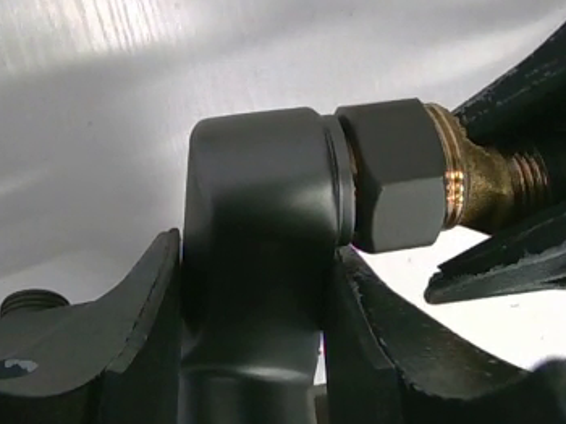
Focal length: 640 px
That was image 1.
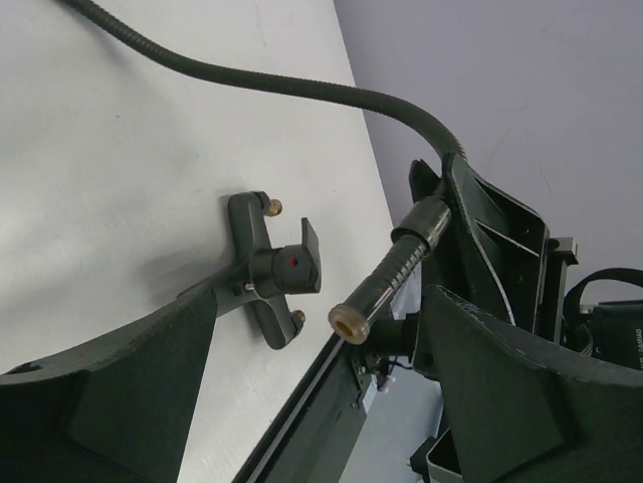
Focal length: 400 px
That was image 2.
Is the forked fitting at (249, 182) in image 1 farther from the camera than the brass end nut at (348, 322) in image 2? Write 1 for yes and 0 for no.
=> 0
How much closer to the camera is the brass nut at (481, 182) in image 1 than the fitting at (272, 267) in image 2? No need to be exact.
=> 27 centimetres.
